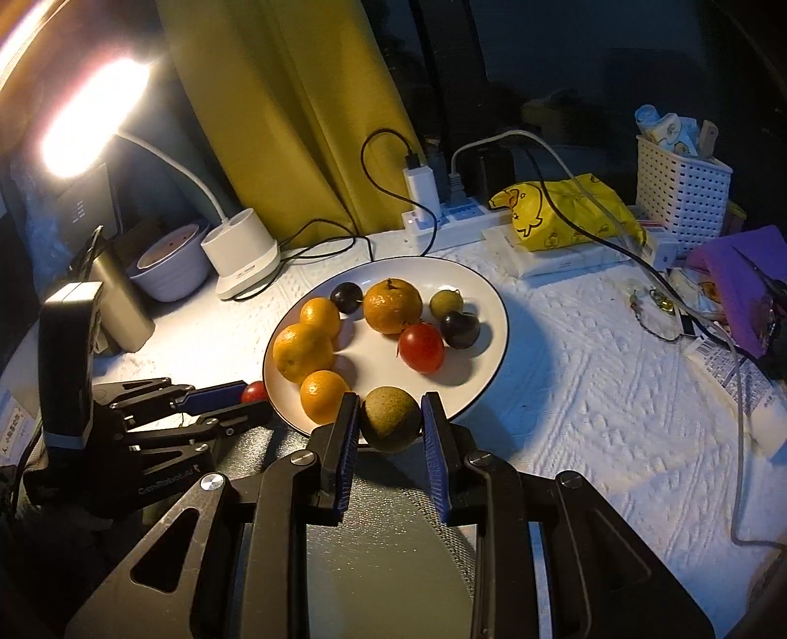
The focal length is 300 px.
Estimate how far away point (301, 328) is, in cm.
20.1
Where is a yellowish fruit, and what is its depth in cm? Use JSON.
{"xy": [301, 347], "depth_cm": 19.4}
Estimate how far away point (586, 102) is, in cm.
33.0
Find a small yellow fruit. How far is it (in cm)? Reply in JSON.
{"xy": [318, 311], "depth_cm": 23.2}
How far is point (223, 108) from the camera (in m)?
0.253
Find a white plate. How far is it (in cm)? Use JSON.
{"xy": [367, 363], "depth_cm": 21.9}
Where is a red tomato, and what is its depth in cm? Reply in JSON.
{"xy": [422, 349], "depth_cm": 18.5}
